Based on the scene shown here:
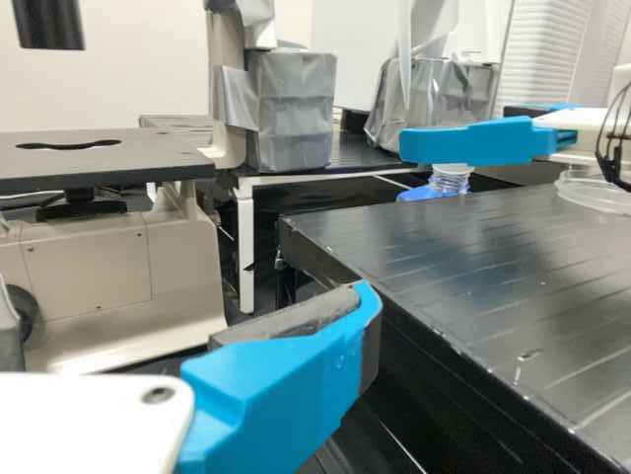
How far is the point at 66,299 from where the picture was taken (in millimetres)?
358

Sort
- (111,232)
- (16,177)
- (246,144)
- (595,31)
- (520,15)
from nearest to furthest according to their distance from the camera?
(16,177), (111,232), (246,144), (520,15), (595,31)

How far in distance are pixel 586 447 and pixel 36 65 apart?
3.390 ft

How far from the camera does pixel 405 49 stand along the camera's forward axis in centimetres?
43.1

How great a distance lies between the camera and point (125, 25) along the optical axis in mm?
883

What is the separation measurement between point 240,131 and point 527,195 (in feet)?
0.907

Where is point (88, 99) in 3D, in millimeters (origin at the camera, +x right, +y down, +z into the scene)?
(-471, -286, 901)

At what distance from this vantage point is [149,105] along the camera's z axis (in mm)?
951

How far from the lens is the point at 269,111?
0.404m

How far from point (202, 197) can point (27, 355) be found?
8.04 inches

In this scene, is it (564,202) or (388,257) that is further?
(564,202)

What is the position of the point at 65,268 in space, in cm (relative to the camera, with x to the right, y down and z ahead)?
(-20.2, 2.5, 35.1)

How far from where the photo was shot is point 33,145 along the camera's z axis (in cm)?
37.8

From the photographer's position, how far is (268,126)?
1.338ft

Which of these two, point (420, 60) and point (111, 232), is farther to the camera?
point (420, 60)

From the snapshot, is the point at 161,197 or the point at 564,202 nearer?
the point at 564,202

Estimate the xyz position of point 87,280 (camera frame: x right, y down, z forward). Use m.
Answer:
(-0.190, 0.036, 0.361)

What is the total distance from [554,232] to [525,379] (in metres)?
0.189

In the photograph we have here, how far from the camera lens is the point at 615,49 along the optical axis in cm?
61.7

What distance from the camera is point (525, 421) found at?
0.148 meters

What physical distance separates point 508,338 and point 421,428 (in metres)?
0.063

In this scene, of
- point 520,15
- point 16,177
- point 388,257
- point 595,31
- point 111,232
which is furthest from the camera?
point 595,31

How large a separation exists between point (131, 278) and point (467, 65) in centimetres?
40.7
